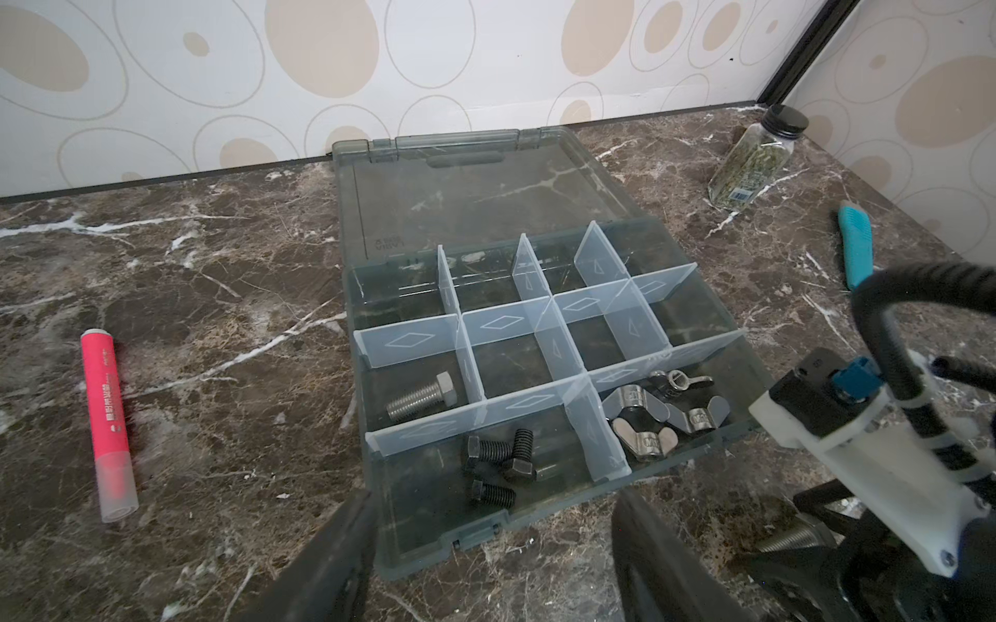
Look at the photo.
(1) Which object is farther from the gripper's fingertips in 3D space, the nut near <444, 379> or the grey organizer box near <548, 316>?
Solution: The grey organizer box.
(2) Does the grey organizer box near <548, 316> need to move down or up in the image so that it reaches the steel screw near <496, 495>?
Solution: Down.
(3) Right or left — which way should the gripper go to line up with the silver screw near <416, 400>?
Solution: Left.
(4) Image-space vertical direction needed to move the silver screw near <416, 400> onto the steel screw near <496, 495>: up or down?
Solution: Down.
